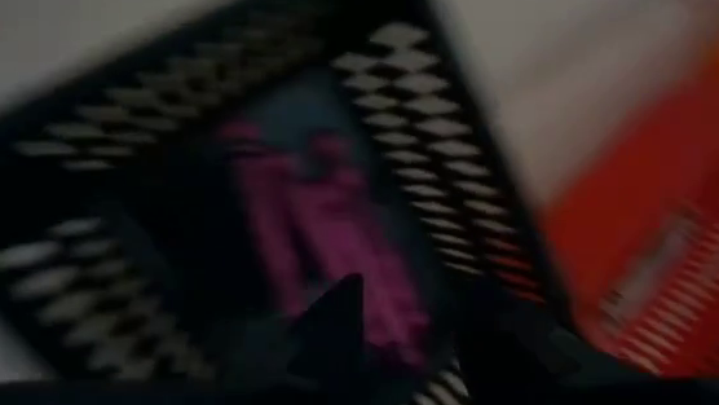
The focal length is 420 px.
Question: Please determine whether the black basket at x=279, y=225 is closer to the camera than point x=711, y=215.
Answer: yes

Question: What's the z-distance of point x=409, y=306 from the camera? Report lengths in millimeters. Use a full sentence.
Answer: The distance from the camera to point x=409, y=306 is 163 millimeters.

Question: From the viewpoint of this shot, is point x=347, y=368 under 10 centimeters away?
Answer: yes

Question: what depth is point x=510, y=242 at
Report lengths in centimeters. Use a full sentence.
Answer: From the viewpoint of this photo, point x=510, y=242 is 13.3 centimeters away.

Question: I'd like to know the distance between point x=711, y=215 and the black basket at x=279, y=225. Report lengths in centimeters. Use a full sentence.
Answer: The distance of point x=711, y=215 from the black basket at x=279, y=225 is about 22.7 centimeters.

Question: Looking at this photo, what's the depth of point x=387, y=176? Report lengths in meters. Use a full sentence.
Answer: In camera coordinates, point x=387, y=176 has a depth of 0.157 meters.

